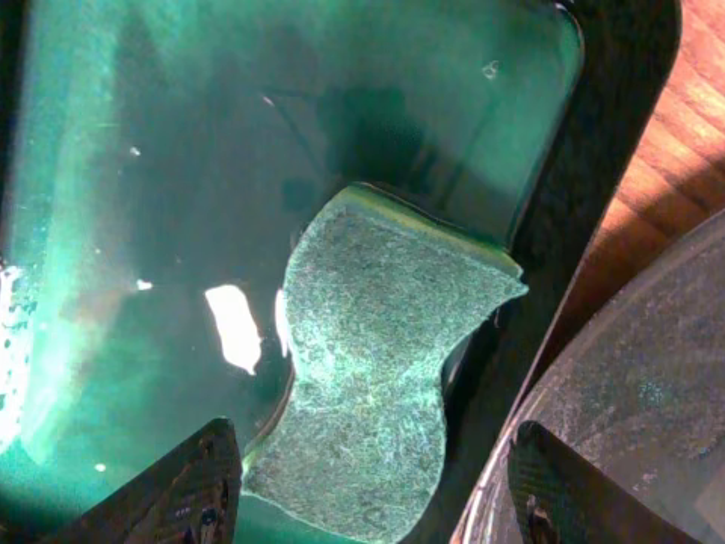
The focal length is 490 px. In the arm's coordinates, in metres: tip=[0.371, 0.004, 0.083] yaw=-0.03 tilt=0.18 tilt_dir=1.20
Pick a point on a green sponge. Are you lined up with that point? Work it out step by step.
Green sponge: at (372, 348)
Spot straight below the gripper: (360, 321)
Offset right in the picture ≈ 0.003 m
Offset up in the picture ≈ -0.009 m
Picture right, in the arm's axes = (cos(yaw), sin(yaw)) = (cos(-0.03), sin(-0.03)) = (1.000, -0.030)
Picture up, in the arm's axes = (-sin(yaw), cos(yaw)) = (0.030, 1.000)
Move = offset right · picture right + offset up · picture up = 0.003 · (1.000, -0.030) + (-0.009) · (0.030, 1.000) = (0.003, -0.009) m
New position = tip + move = (0.371, 0.004) + (0.003, -0.009) = (0.374, -0.005) m
Distance to move = √(0.003² + (-0.009)²) = 0.009 m
Lined up (within 0.02 m)? 0.009 < 0.02, so yes
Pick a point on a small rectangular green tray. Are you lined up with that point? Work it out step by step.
Small rectangular green tray: at (613, 136)
Spot straight below the gripper: (360, 321)
Offset right in the picture ≈ 0.072 m
Offset up in the picture ≈ 0.058 m
Picture right, in the arm's axes = (cos(yaw), sin(yaw)) = (cos(-0.03), sin(-0.03)) = (1.000, -0.030)
Picture up, in the arm's axes = (-sin(yaw), cos(yaw)) = (0.030, 1.000)
Move = offset right · picture right + offset up · picture up = 0.072 · (1.000, -0.030) + 0.058 · (0.030, 1.000) = (0.074, 0.056) m
New position = tip + move = (0.371, 0.004) + (0.074, 0.056) = (0.445, 0.060) m
Distance to move = √(0.074² + 0.056²) = 0.093 m
Lined up (within 0.02 m)? 0.093 ≥ 0.02, so no
